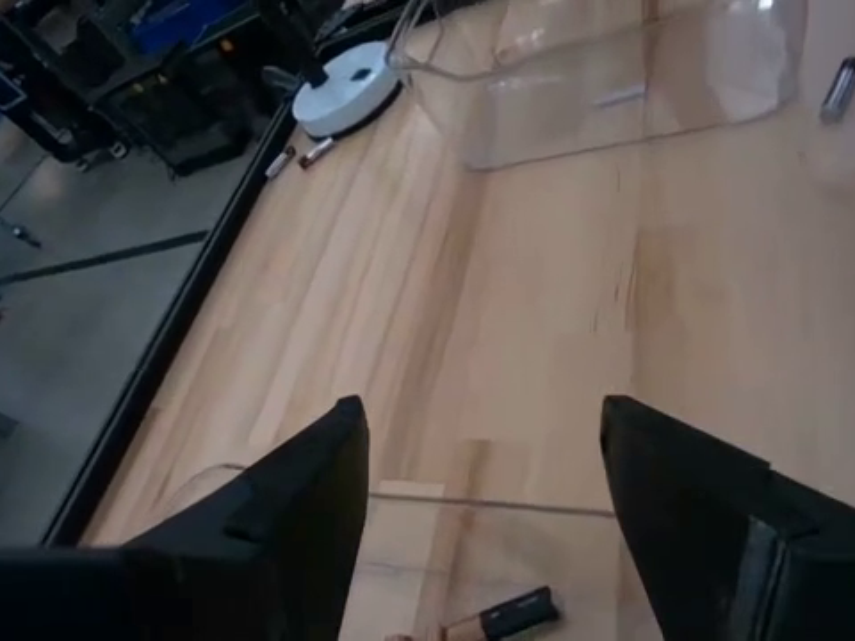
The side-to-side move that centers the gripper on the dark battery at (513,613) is 28 millimeters to the right.
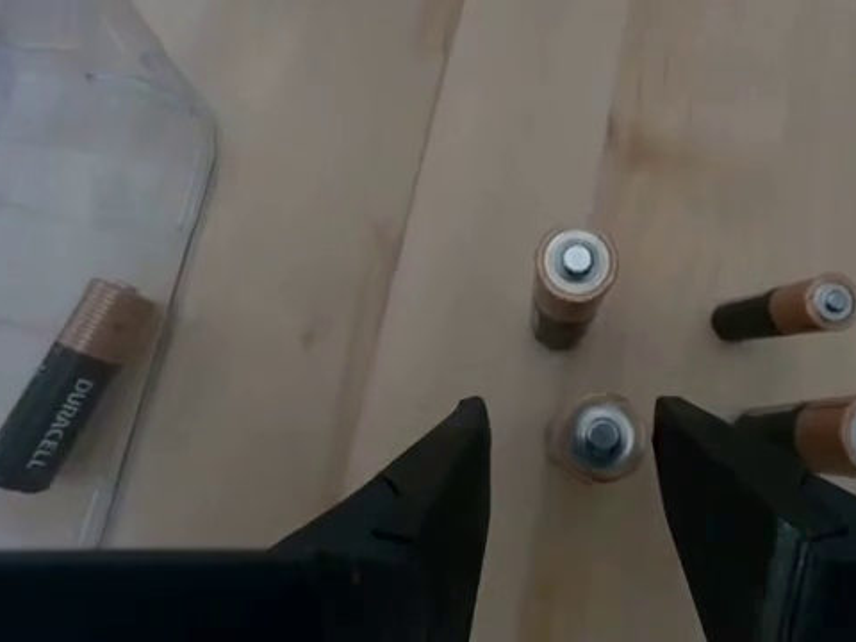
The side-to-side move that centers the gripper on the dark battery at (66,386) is 110 millimeters to the left.
